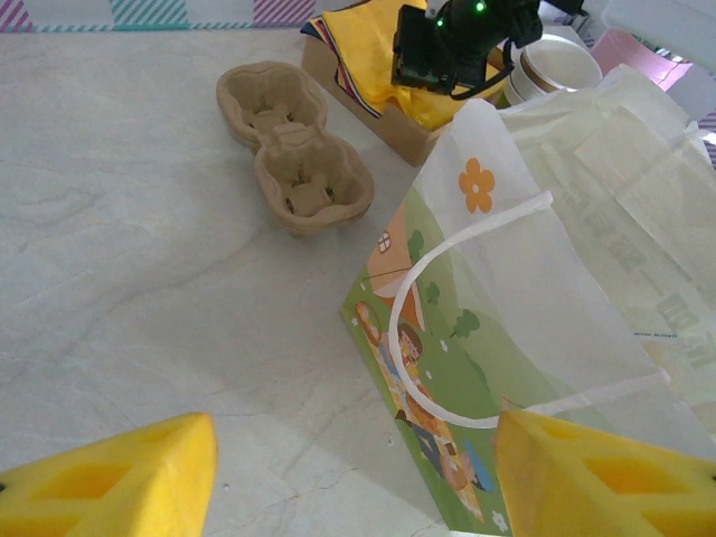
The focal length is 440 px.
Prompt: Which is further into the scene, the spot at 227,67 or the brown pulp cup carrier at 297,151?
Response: the spot at 227,67

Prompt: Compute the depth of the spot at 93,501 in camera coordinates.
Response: 59 millimetres

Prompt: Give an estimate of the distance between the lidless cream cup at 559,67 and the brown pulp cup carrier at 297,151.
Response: 284 millimetres

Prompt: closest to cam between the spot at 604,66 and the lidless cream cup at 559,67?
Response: the lidless cream cup at 559,67

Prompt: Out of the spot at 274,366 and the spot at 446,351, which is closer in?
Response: the spot at 446,351

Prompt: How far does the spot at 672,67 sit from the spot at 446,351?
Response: 461 millimetres

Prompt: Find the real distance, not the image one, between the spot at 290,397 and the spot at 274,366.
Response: 30 millimetres

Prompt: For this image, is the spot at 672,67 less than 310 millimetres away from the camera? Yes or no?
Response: no

